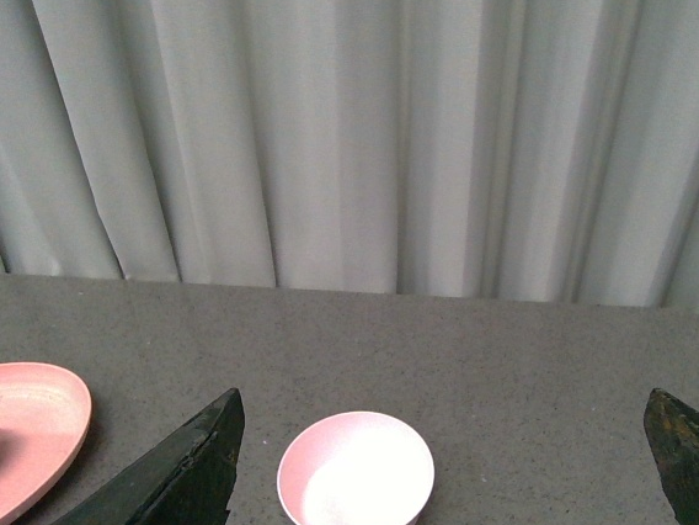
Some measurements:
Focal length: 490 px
Where is the bowl located at x=357, y=475 vertically relative to where my hand is pointing, in the wrist camera image? (in millimeters)
down 287 mm
If the end effector travels 100 mm straight along where it's pointed, does it stop short of the bowl located at x=357, y=475?
yep
Identify whether the bowl located at x=357, y=475 is left or right of the gripper in the image.
left
